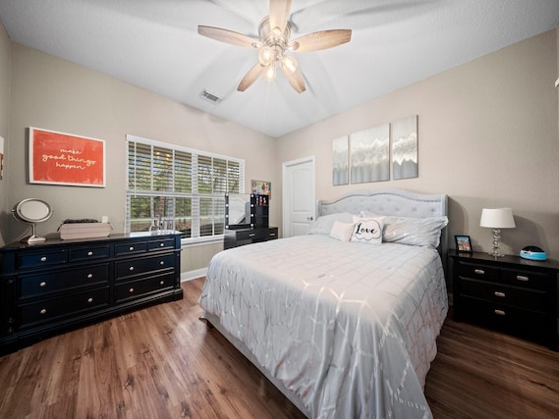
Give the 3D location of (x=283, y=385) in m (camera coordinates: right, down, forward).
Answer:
(0.02, 1.05, 1.20)

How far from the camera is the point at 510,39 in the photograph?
2073 millimetres

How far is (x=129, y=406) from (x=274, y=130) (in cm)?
427

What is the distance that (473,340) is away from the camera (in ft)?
5.84

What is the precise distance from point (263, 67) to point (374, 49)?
1.22 meters

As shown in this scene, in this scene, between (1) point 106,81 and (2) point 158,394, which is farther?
(1) point 106,81

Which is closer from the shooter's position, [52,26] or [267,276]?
[267,276]

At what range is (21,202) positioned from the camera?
6.00ft

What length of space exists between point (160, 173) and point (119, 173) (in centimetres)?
51

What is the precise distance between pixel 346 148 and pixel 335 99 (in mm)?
779

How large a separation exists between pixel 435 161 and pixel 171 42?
334cm

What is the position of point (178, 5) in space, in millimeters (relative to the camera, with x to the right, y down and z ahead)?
(-852, -1714, 1668)

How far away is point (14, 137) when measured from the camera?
1.96 metres

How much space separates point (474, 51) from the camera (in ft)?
7.27

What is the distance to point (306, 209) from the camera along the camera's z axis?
13.5 ft

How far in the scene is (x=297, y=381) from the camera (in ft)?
3.53

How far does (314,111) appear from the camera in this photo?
11.4 feet

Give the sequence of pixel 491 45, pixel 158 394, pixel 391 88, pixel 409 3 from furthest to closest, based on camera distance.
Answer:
1. pixel 391 88
2. pixel 491 45
3. pixel 409 3
4. pixel 158 394

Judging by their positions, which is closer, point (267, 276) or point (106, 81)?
point (267, 276)

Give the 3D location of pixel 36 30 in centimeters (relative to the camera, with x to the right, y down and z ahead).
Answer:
(-232, -171, 188)

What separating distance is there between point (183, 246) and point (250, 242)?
3.49 feet

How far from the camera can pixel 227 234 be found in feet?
11.4

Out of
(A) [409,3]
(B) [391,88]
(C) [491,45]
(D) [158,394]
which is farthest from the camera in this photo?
(B) [391,88]
